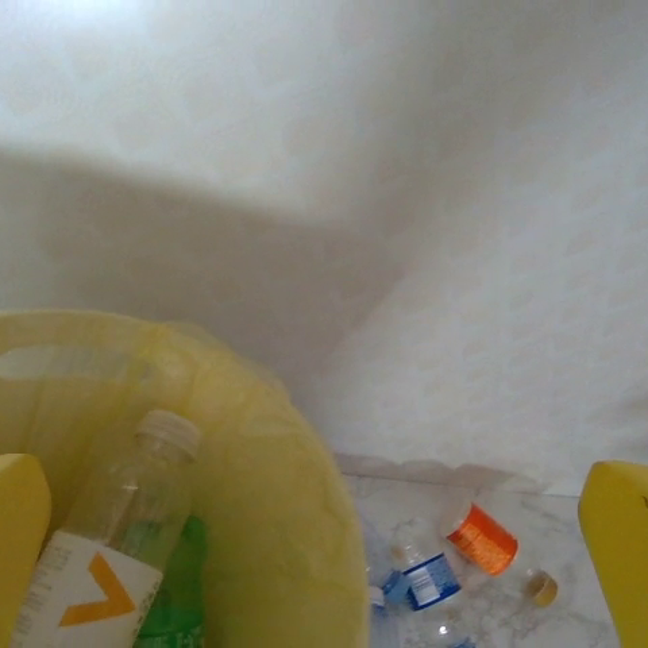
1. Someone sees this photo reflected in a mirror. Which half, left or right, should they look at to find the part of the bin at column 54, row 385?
right
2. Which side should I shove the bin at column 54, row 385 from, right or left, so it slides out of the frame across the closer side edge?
right
